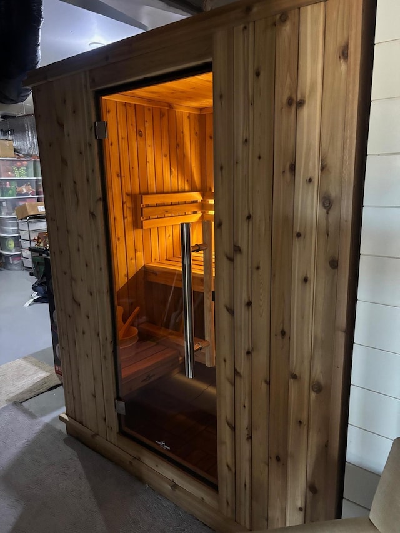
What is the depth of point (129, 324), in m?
2.569
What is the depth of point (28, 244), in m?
6.793
